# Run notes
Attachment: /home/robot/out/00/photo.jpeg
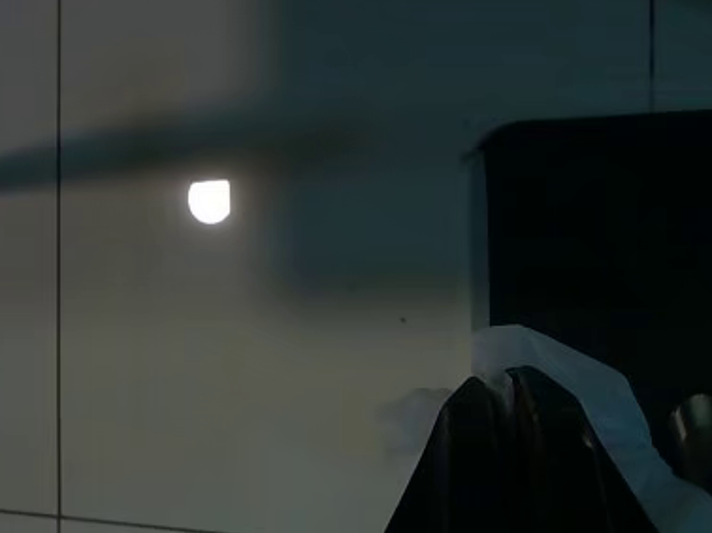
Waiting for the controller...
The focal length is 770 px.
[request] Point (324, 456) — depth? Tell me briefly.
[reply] The range from the camera to point (324, 456) is 28.2 in.
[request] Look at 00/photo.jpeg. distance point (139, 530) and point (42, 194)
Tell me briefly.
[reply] From point (139, 530) to point (42, 194) it is 14.2 in.
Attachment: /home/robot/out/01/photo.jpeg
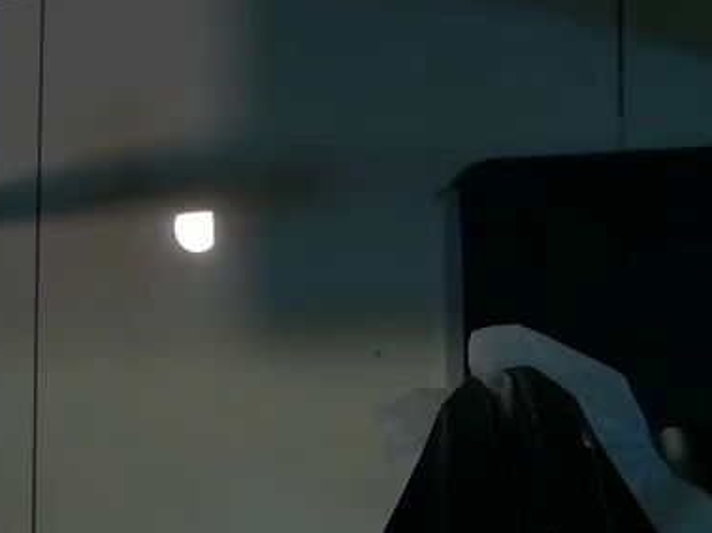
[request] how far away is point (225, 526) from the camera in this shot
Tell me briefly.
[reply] Looking through the camera, point (225, 526) is about 29.4 in away.
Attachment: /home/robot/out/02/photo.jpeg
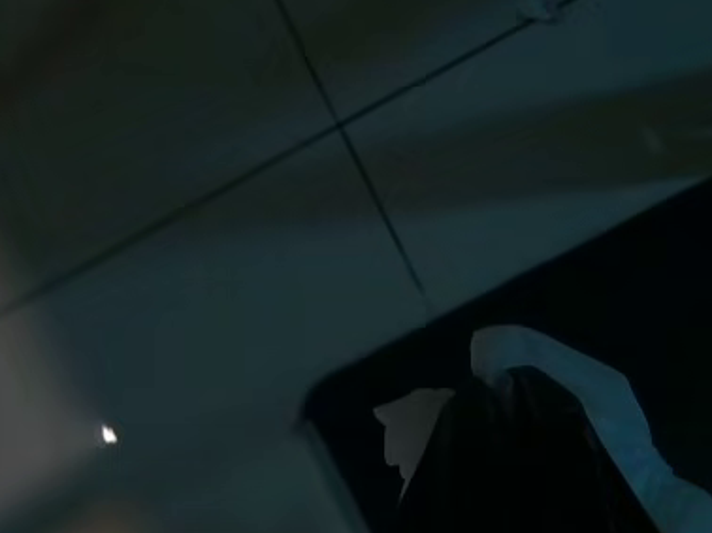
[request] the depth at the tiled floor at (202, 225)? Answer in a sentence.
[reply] The camera's distance to the tiled floor at (202, 225) comes out to 29.4 in.
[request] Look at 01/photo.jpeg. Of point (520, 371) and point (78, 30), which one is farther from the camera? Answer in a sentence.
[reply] Seen from the camera, of point (78, 30) and point (520, 371) the further one is point (78, 30).
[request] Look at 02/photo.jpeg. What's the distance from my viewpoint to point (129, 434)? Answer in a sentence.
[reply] From where the picture was taken, point (129, 434) is about 29.7 in away.
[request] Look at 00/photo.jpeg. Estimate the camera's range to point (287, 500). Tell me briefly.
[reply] Point (287, 500) is at a depth of 28.7 in.
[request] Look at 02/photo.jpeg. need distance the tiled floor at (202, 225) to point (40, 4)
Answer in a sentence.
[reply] From the tiled floor at (202, 225) to point (40, 4) it is 11.9 in.
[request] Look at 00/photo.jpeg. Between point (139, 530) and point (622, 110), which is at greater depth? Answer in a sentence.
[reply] Between point (622, 110) and point (139, 530), the one that lies farther from the camera is point (139, 530).
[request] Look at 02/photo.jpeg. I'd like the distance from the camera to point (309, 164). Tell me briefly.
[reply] The range from the camera to point (309, 164) is 28.1 in.
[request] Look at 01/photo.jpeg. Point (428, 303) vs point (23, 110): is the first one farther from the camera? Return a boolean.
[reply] False
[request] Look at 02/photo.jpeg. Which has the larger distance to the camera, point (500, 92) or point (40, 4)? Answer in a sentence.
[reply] Checking point (500, 92) against point (40, 4), the farther from the camera turns out to be point (40, 4).
